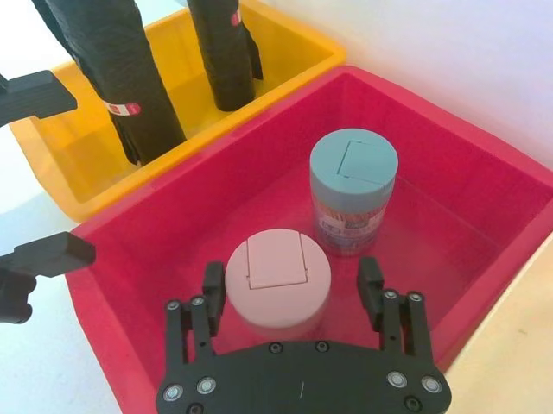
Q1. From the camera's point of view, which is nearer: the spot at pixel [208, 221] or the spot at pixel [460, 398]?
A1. spot at pixel [460, 398]

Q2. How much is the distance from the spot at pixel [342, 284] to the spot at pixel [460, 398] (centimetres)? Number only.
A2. 9.1

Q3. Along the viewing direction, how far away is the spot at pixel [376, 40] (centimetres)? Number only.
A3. 27.9

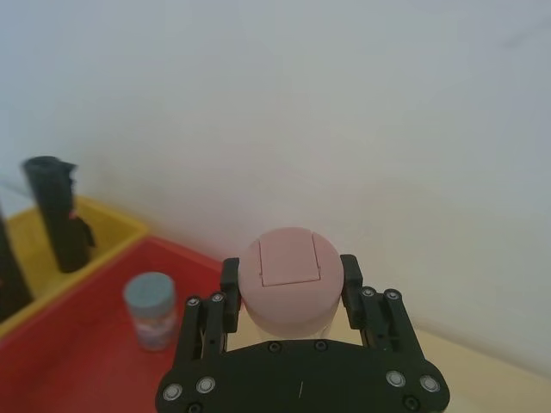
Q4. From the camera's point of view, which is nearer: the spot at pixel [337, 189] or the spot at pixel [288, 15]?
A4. spot at pixel [288, 15]

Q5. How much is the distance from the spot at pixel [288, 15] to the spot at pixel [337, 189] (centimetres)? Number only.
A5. 16.5

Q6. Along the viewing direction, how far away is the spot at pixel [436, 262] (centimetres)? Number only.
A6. 33.4

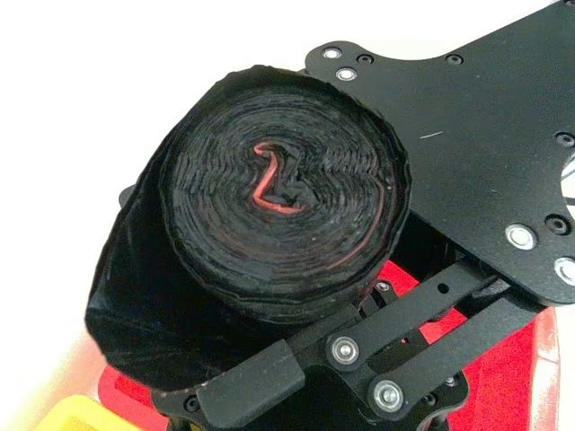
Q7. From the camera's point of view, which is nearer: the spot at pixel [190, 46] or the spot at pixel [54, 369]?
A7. spot at pixel [54, 369]

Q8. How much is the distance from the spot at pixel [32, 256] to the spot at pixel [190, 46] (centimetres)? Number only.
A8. 18.0

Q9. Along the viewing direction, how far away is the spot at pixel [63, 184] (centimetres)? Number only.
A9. 19.0

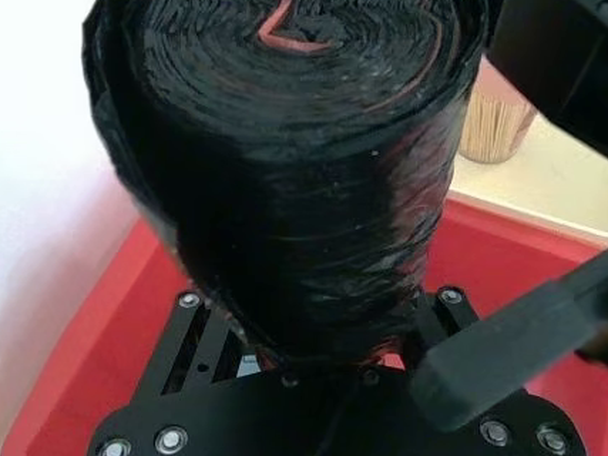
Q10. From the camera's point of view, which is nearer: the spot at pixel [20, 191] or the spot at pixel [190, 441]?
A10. spot at pixel [190, 441]

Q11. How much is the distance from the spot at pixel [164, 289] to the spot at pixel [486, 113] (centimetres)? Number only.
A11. 20.1

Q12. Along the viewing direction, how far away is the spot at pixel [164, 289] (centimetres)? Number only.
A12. 26.5

